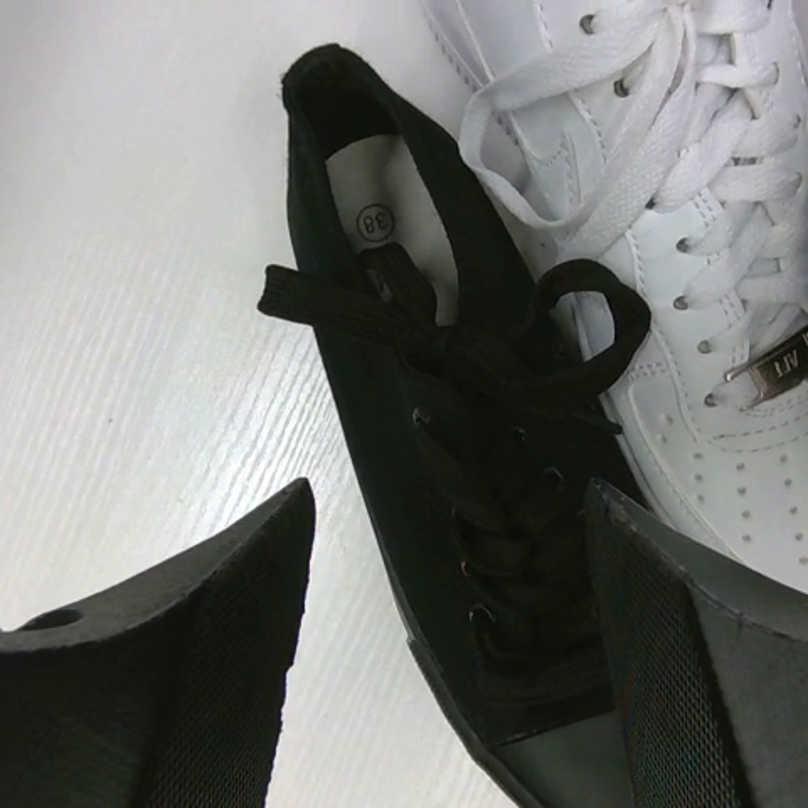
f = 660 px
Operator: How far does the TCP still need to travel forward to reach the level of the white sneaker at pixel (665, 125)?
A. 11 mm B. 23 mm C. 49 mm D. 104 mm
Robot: C. 49 mm
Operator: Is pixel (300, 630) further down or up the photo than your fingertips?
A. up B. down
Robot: B. down
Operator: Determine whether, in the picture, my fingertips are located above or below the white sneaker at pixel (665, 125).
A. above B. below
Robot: B. below
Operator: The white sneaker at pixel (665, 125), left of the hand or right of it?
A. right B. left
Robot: A. right
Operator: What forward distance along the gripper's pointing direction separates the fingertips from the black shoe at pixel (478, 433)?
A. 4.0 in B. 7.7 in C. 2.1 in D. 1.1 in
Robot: D. 1.1 in
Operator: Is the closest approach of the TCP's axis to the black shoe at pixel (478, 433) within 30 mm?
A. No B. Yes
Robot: B. Yes
